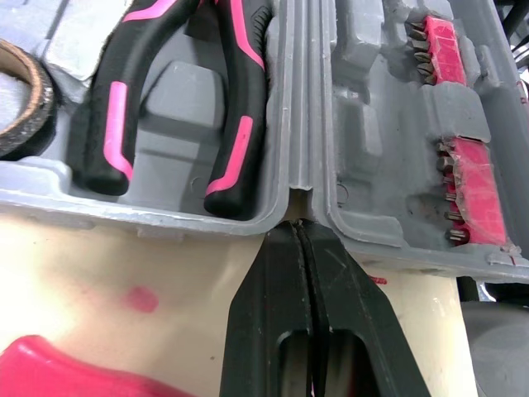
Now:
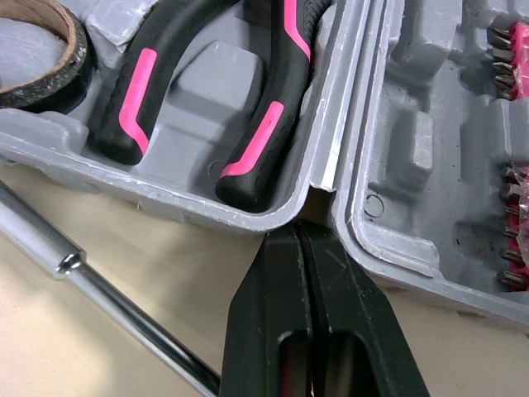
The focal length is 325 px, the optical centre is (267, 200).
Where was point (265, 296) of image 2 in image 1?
on the gripper
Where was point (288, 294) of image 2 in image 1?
on the gripper
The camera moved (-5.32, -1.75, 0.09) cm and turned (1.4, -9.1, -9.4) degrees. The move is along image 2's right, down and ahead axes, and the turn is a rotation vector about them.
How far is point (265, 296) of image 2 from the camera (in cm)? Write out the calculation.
Same point in image 1: it moves with the camera, so can't triangulate
Estimated depth ≈ 6.2 cm
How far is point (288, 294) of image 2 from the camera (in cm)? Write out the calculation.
Same point in image 1: it moves with the camera, so can't triangulate
Estimated depth ≈ 6.2 cm
